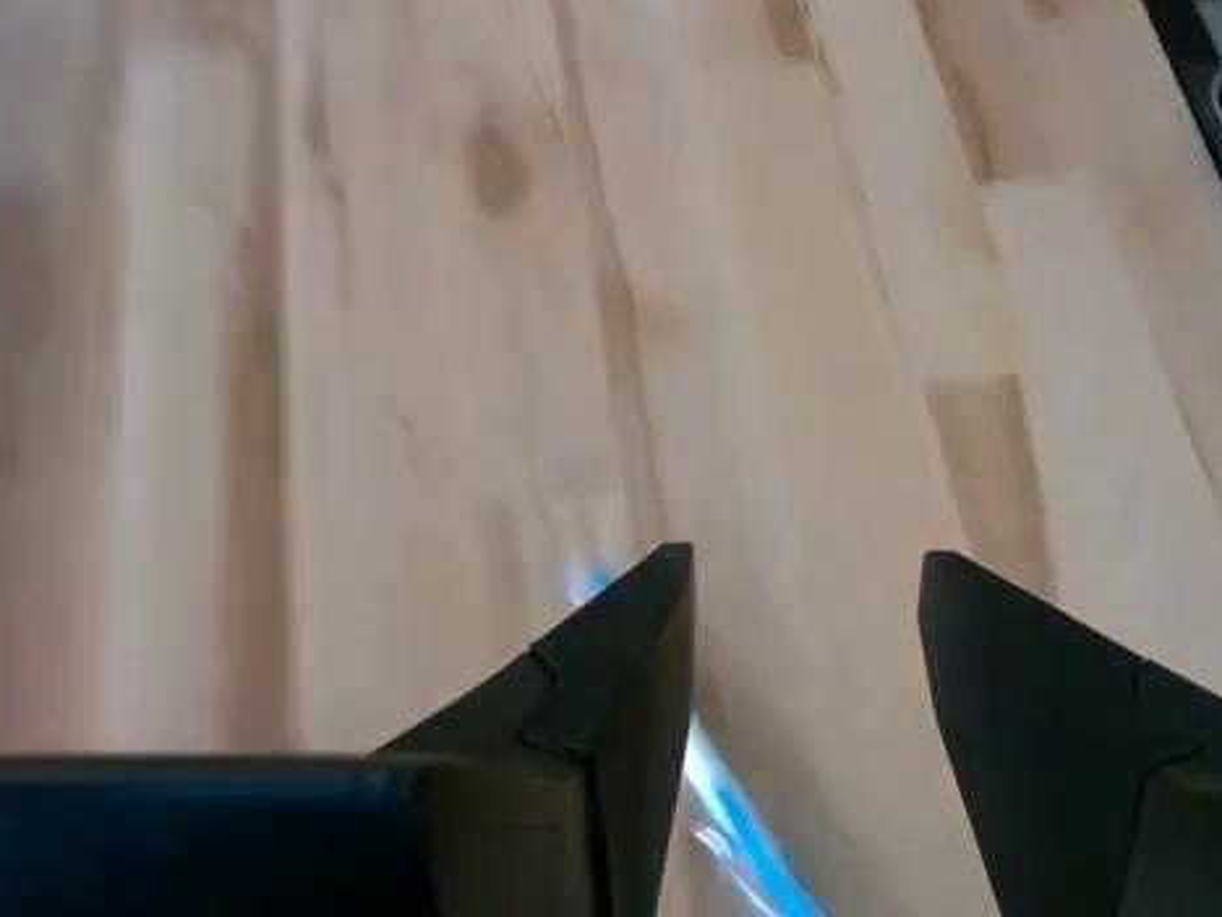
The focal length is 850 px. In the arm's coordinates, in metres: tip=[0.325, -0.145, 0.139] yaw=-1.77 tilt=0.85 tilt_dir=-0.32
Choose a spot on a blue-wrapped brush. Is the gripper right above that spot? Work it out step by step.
Blue-wrapped brush: at (719, 813)
Where the gripper would land: (715, 751)
Error right in the image ≈ 0.001 m
Error up in the image ≈ -0.014 m
Image right, in the arm's axes = (cos(yaw), sin(yaw)) = (cos(-1.77), sin(-1.77)) = (-0.198, -0.980)
Image up, in the arm's axes = (-sin(yaw), cos(yaw)) = (0.980, -0.198)
Move = error right × image right + error up × image up = 0.001 × (-0.198, -0.980) + (-0.014) × (0.980, -0.198) = (-0.014, 0.002) m
Goal = tip + move = (0.325, -0.145) + (-0.014, 0.002) = (0.311, -0.143) m
Distance to move = √((-0.014)² + 0.002²) = 0.014 m
Lined up (within 0.02 m)? 0.014 < 0.02, so yes
